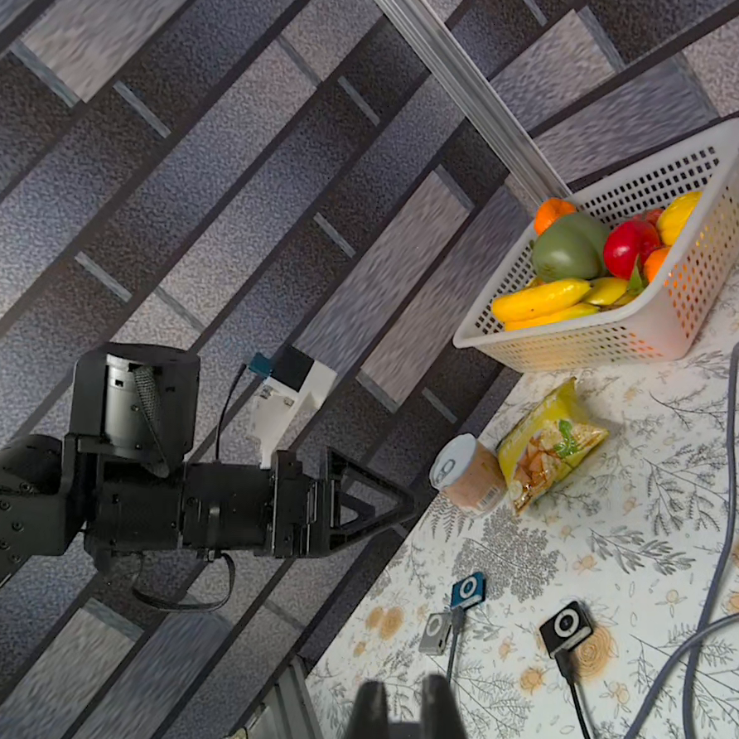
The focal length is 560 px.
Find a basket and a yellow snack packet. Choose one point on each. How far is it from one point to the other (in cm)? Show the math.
Basket: at (650, 329), depth ≈ 54.4 cm
Yellow snack packet: at (546, 446), depth ≈ 59.6 cm
Offset across the image ≈ 14.2 cm
Depth offset = 59.6 - 54.4 = 5.2 cm
Distance = sqrt(offset across the image^2 + depth offset^2) = sqrt(14.2^2 + 5.2^2) = 15.1 cm
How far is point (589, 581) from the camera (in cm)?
49.8
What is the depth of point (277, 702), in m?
0.760
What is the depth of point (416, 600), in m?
0.672
